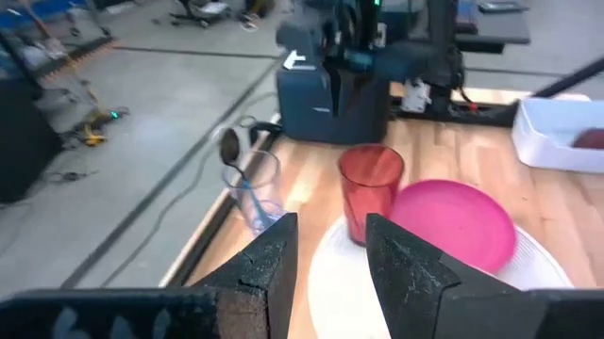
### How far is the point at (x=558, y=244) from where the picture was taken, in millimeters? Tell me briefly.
Measured from the camera, the point at (x=558, y=244) is 475 millimeters away.

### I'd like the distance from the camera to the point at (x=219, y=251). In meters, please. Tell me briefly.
The estimated depth of the point at (x=219, y=251) from the camera is 0.522 meters.

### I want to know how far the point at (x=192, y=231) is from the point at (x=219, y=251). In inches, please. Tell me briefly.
Measured point to point, the point at (x=192, y=231) and the point at (x=219, y=251) are 47.2 inches apart.

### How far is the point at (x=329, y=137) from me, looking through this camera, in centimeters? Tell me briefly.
In this image, the depth of the point at (x=329, y=137) is roughly 68.6 centimeters.

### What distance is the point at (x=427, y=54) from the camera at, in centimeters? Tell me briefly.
From the viewpoint of this photo, the point at (x=427, y=54) is 28.3 centimeters away.

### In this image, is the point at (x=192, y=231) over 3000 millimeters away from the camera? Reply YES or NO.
NO

